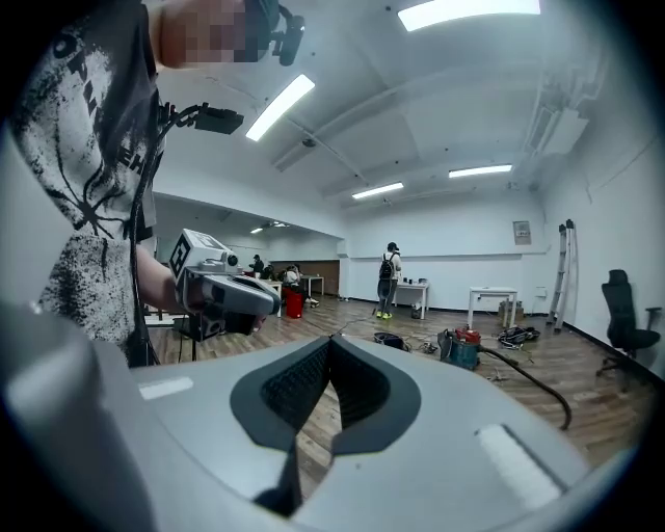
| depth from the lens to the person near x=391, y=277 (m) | 3.17 |
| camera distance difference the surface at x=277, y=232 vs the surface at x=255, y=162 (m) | 3.20 |
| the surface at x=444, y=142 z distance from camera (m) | 2.11 |
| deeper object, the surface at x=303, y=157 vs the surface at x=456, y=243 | surface at x=456, y=243 |
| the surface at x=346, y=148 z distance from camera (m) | 2.69 |
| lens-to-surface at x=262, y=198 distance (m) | 3.06 |
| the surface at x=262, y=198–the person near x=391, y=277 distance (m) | 3.17 |
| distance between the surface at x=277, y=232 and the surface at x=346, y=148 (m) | 4.28 |
